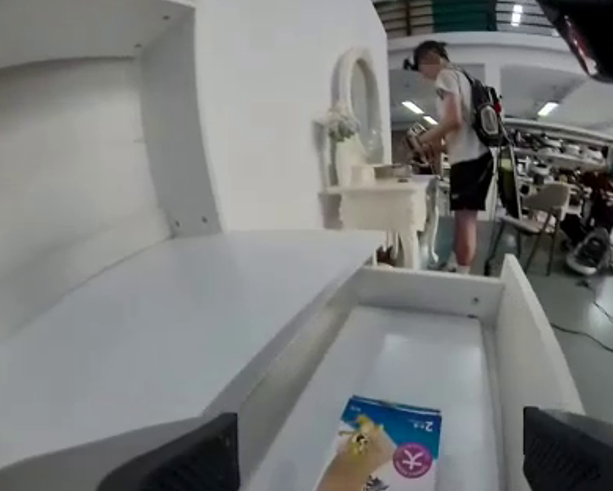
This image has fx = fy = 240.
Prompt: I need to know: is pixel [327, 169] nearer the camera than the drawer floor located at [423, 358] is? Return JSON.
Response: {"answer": false}

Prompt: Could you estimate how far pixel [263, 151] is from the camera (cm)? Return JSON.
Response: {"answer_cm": 93.0}

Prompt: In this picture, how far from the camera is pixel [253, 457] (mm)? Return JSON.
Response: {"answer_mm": 168}

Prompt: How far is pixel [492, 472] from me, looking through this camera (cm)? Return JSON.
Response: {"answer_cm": 8.9}

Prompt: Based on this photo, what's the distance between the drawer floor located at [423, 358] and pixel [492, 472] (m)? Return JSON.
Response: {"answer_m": 0.149}

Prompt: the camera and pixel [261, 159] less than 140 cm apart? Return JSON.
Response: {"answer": true}

